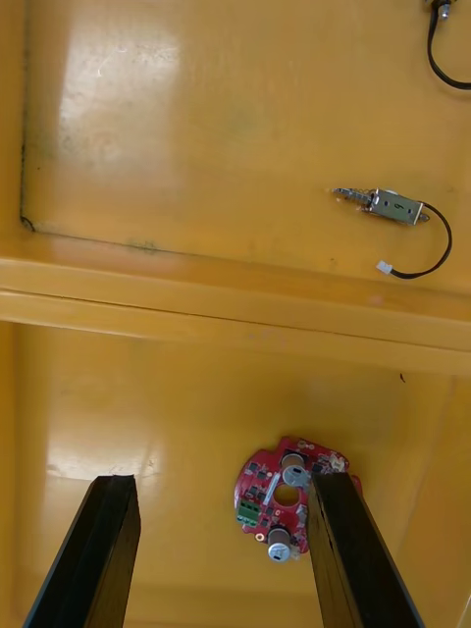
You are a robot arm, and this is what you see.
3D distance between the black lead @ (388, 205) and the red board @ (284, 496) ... 21 cm
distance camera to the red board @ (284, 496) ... 28 cm
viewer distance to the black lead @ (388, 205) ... 22 cm
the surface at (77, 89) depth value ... 22 cm
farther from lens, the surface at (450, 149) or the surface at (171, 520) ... the surface at (171, 520)
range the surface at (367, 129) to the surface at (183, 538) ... 32 cm
